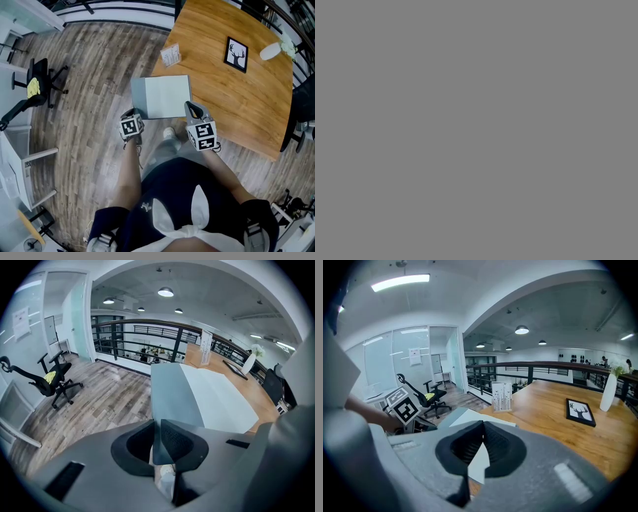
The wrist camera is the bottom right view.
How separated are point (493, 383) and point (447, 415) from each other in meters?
1.63

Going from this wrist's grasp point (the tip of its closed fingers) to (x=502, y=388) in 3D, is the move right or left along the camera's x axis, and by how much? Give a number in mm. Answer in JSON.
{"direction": "right", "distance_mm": 98}

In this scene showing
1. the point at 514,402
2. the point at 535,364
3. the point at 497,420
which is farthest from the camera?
the point at 535,364

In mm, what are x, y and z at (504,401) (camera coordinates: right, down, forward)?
(104, 80, 331)

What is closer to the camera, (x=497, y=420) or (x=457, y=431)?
(x=457, y=431)

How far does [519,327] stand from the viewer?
214.6cm

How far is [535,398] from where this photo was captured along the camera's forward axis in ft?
1.31

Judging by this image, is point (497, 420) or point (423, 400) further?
point (423, 400)

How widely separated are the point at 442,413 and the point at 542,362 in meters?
2.15

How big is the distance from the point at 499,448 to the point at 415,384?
2543 millimetres

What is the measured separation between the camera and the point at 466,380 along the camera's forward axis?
105.32 inches

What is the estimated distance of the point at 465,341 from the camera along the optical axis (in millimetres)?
4328

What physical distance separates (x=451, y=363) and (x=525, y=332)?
3524 mm

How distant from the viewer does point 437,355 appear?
10.369 ft

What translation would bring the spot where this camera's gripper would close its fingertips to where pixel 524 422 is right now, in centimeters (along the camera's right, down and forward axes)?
(17.4, 9.8, 14.3)

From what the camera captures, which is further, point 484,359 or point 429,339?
point 484,359

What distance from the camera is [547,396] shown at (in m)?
0.40

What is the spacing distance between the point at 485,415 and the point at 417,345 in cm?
259.2

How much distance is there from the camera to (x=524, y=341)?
4857 millimetres

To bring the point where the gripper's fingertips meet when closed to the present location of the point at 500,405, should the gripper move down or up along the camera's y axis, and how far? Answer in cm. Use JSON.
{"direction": "down", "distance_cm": 4.5}

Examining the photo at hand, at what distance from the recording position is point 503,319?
10.110 ft

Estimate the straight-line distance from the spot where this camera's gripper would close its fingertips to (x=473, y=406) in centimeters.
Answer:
180.4

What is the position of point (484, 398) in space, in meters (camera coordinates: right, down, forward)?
(0.065, 0.408, 2.024)

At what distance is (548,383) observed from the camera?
620 millimetres

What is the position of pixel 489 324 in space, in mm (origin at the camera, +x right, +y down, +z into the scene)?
(411, -3406, 3532)

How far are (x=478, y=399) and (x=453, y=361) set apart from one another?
2001mm

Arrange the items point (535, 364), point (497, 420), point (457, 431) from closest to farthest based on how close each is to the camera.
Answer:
point (457, 431), point (497, 420), point (535, 364)
